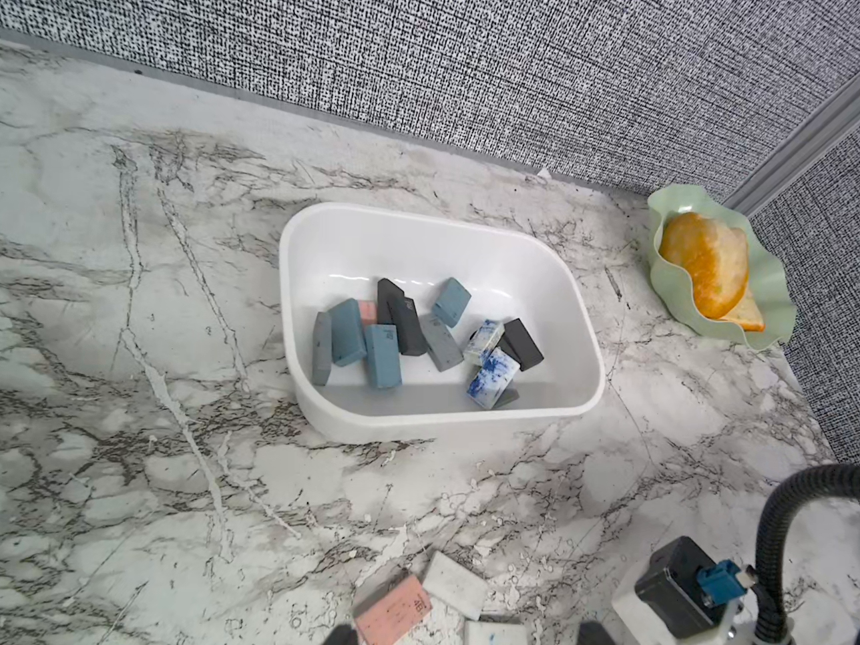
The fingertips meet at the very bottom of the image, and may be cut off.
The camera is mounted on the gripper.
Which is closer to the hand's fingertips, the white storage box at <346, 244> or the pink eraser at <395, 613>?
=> Closest is the pink eraser.
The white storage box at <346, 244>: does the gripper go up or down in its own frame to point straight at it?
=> Go up.
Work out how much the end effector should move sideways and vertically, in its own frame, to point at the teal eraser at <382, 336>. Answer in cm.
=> To center the teal eraser at <382, 336> on the tool axis, the gripper moves 5.7 centimeters left and 2.8 centimeters down.
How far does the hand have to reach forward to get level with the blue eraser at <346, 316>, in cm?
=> Close to 25.5 centimeters.
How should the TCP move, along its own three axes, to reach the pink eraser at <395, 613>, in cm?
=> You'd move 4.0 centimeters left, 14.9 centimeters down and 12.3 centimeters forward.
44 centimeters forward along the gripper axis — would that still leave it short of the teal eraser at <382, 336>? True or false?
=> false
